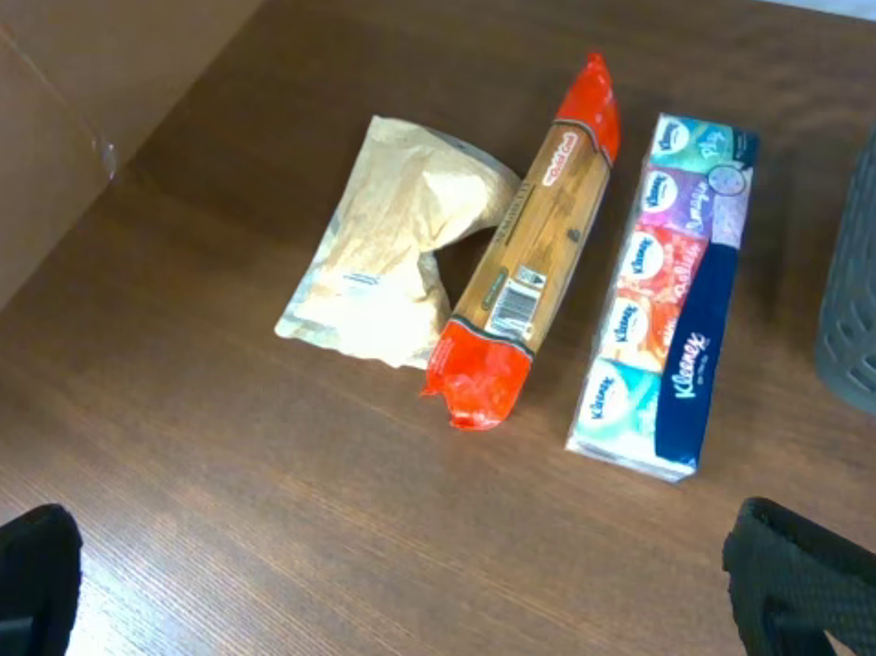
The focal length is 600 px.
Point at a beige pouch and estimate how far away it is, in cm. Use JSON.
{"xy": [432, 188], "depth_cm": 46.9}
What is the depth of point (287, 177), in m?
0.554
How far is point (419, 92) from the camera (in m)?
0.580
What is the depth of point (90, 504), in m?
0.441
